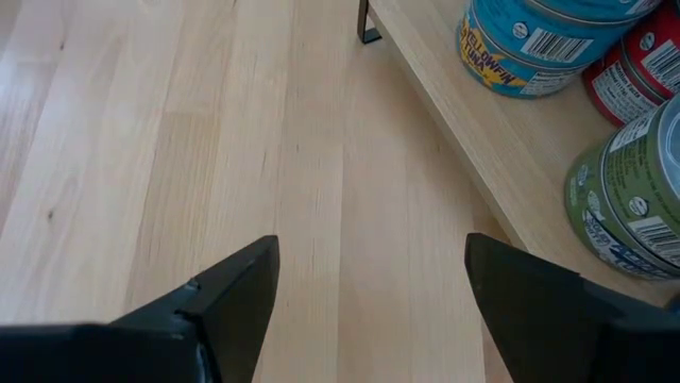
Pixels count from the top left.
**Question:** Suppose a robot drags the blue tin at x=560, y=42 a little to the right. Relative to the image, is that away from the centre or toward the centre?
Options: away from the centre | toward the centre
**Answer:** away from the centre

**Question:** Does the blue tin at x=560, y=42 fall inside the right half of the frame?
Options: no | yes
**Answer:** yes

